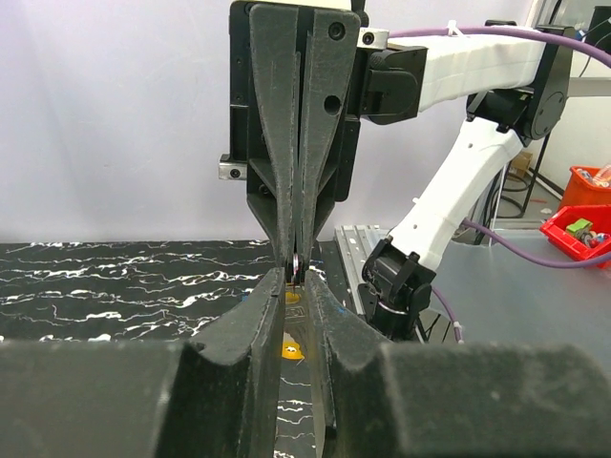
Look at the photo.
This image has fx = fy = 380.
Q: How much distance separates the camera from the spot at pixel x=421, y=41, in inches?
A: 13.1 in
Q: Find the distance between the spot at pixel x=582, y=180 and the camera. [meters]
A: 2.161 m
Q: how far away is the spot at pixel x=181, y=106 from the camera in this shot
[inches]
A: 25.2 in
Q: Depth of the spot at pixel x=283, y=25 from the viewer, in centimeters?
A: 16.4 cm
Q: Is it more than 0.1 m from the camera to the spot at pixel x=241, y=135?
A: yes
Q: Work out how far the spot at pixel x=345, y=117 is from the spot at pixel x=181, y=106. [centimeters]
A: 52.2 cm
